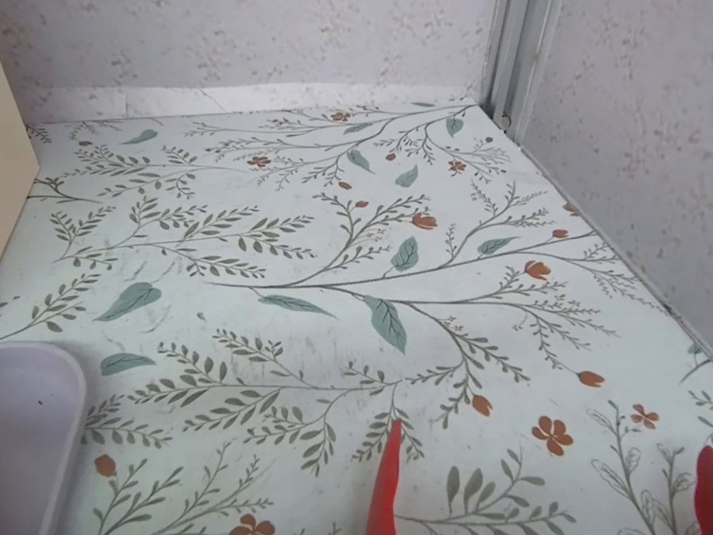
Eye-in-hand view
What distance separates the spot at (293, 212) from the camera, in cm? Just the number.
33.2
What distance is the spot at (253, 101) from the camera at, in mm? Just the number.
470
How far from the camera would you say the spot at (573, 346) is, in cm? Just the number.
25.8
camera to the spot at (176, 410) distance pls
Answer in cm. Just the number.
22.1
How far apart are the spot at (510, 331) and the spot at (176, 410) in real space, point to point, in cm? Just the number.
16.2
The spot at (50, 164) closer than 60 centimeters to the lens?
yes
